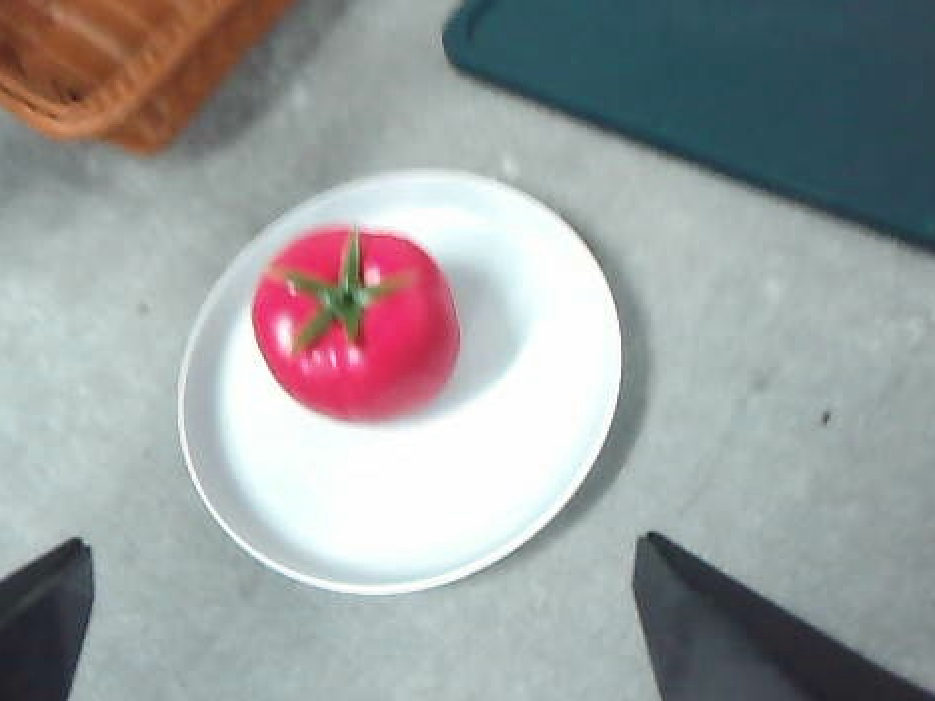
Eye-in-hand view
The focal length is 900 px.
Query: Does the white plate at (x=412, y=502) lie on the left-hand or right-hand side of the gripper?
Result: Right.
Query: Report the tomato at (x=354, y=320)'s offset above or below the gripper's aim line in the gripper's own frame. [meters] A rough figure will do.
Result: Down 0.04 meters.
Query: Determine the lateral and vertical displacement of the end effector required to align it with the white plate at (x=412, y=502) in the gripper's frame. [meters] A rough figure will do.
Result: Right 0.02 meters, then down 0.11 meters.
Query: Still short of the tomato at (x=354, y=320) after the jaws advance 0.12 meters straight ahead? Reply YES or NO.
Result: YES.
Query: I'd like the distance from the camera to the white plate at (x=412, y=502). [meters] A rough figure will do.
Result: 0.35 meters.
